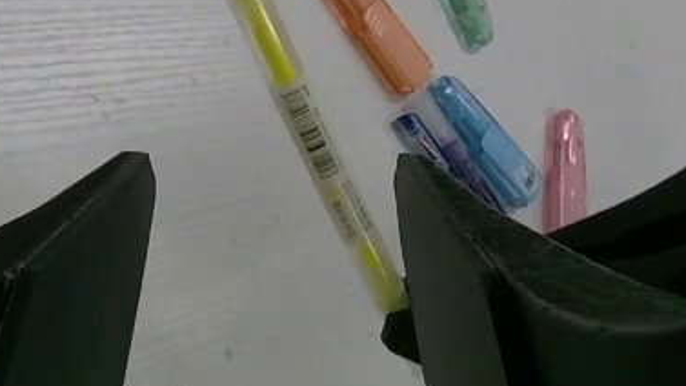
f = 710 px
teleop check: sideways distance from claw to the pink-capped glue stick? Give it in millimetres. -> right: 154
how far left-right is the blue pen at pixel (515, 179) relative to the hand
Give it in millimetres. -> right: 121
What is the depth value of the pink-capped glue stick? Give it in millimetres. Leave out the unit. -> 399
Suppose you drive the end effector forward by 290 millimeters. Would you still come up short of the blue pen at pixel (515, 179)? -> No.
